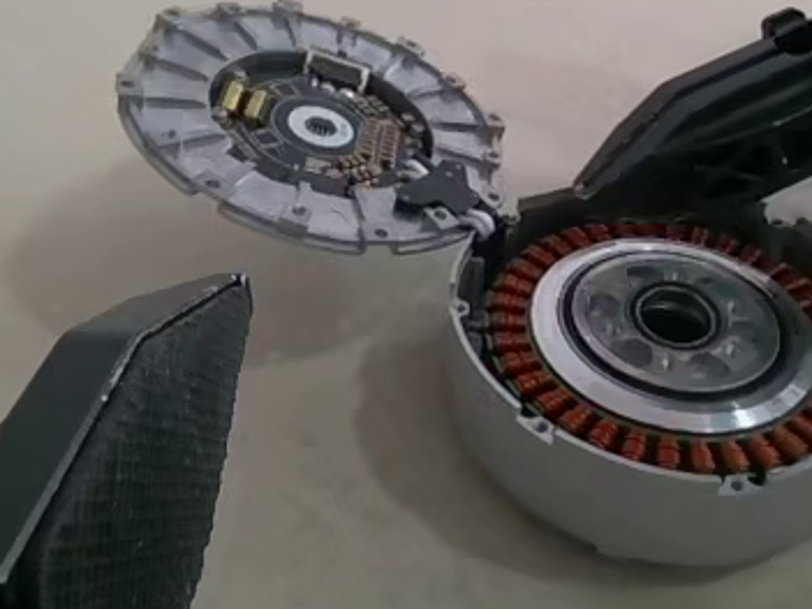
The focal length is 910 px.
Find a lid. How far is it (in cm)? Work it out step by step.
Location: (322, 130)
Edge pixels: (127, 67), (497, 186)
Size in the image = sqrt((497 - 127)^2 + (186 - 67)^2) = 389 px
Physical size ≈ 8.6 cm
Distance from the camera = focal length * physical size / size in the image = 910 * 8.6 / 389 = 20.1 cm
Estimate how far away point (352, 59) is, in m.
0.228
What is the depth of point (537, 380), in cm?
17.0
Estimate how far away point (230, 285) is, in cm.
9.7
